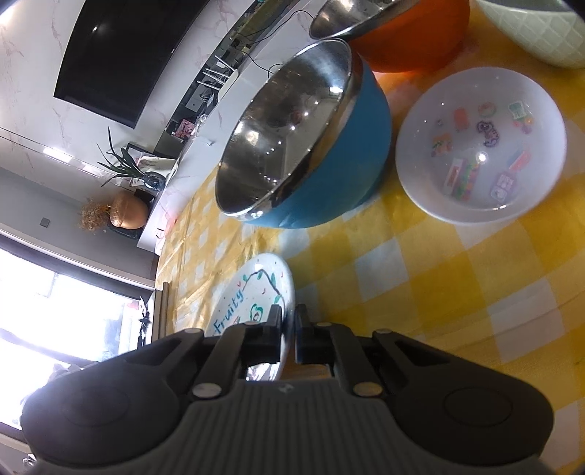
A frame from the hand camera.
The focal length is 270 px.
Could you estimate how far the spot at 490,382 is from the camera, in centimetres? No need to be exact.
5 cm.

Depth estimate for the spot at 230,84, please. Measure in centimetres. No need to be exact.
118 cm.

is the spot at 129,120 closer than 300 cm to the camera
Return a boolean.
True

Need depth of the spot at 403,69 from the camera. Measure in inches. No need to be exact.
5 in.

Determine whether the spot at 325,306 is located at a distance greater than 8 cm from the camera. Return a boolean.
True

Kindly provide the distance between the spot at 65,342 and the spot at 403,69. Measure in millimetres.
2810 mm.

